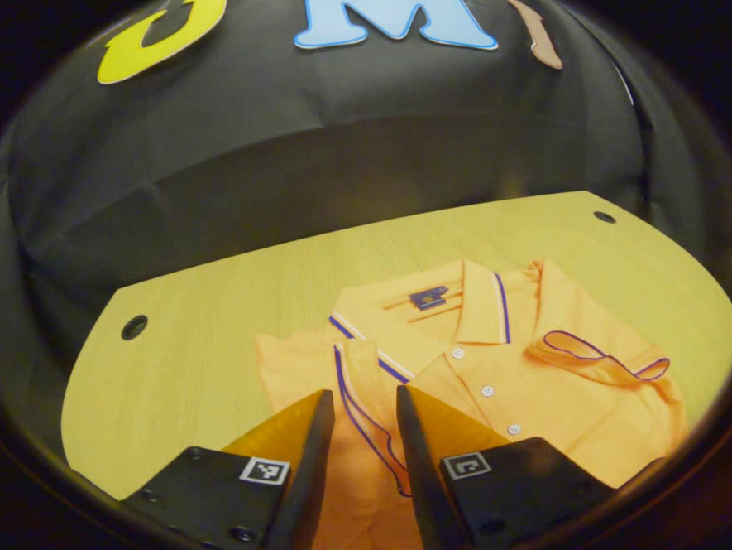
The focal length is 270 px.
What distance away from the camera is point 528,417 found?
0.135 meters

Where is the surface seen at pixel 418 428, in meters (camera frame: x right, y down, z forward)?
(0.023, 0.077, 0.097)

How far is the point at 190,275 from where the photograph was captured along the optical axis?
0.375m

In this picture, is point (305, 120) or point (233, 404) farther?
point (305, 120)

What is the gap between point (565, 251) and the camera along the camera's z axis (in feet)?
0.968

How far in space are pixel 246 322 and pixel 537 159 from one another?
601 millimetres

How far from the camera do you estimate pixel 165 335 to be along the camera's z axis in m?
0.262

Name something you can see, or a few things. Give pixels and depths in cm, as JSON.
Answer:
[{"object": "orange shirt", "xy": [492, 366], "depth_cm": 17.9}, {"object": "sleeve", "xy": [360, 399], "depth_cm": 17.1}, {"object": "wooden table", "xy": [202, 332], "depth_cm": 26.2}]

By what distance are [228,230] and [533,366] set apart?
46.9cm

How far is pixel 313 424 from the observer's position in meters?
0.103

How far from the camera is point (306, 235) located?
0.438 meters

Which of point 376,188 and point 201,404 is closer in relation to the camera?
point 201,404

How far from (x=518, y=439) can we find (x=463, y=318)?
132mm

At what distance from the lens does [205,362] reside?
0.735 ft

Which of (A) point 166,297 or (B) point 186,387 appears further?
(A) point 166,297

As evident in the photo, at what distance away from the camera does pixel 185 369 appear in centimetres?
21.6

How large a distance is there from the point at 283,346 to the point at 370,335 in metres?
0.080

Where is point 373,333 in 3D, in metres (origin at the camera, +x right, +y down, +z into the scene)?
(0.007, 0.060, 0.234)
